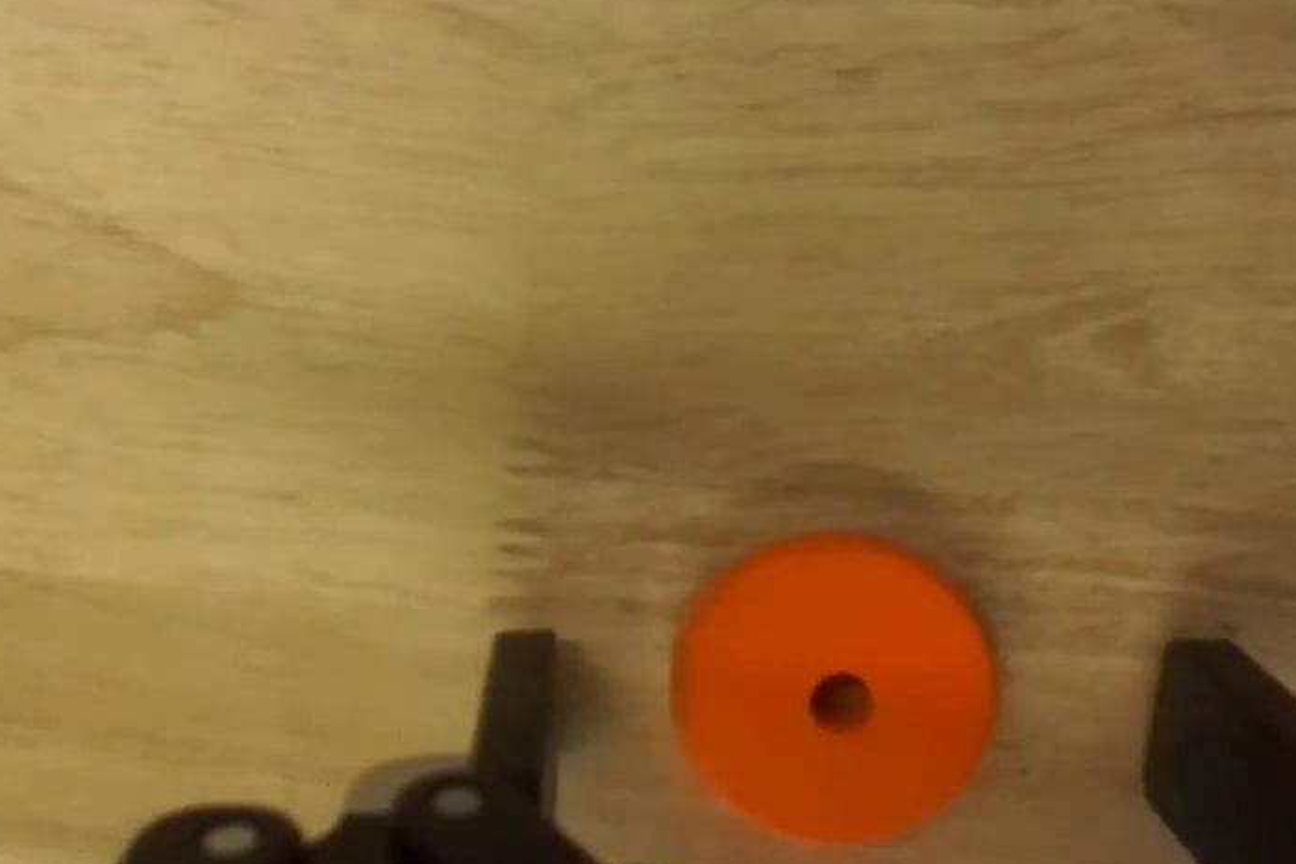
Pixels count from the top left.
(1) Planning a pinch grasp on the orange disc near column 830, row 670: how wide is it?
Solution: 3.7 cm.
(2) Estimate how far from the lens the wooden board near column 163, row 287 is.
Solution: 16.1 cm.
